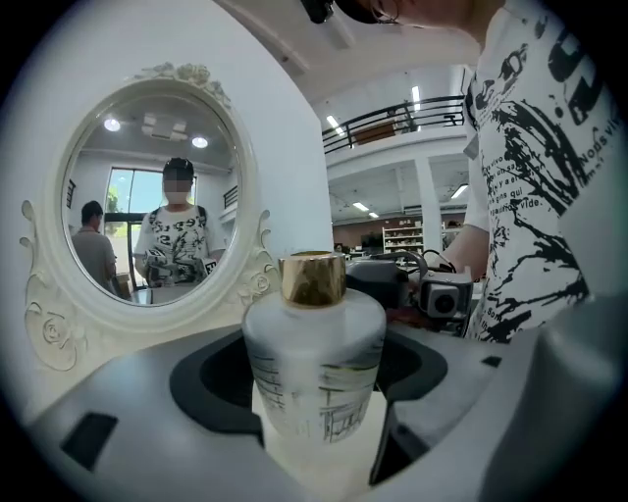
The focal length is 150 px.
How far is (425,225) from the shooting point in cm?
205.4

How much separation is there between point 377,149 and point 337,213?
104.53 inches

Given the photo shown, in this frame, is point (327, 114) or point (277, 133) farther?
point (327, 114)

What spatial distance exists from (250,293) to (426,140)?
126.82 inches

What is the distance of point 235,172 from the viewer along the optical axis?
1.308ft

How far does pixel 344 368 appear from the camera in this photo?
2.66 inches

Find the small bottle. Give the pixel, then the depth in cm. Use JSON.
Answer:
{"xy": [315, 354], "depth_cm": 6.7}

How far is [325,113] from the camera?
9.625ft

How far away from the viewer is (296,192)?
0.66 metres

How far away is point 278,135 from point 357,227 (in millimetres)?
4936

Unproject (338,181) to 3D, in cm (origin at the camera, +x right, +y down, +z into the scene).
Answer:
(56.7, -163.2, 330.1)

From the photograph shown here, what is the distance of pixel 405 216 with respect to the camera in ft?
14.12

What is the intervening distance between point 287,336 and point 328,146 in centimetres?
394.8

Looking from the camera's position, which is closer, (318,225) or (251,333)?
(251,333)

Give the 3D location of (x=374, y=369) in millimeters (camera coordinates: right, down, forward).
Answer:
(39, 76, 76)

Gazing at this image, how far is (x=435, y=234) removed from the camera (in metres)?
1.97

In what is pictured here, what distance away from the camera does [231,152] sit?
0.38 meters
